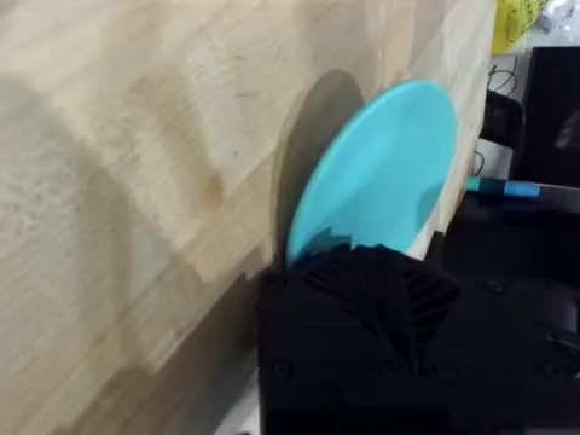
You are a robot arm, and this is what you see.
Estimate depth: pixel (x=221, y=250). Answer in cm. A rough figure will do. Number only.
14

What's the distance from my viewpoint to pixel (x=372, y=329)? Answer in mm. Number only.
143

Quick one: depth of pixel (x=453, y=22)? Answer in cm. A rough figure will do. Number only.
43

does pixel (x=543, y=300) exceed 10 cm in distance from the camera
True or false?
True.

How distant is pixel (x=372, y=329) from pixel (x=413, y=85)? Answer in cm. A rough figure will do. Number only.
10

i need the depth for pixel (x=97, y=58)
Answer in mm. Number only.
87

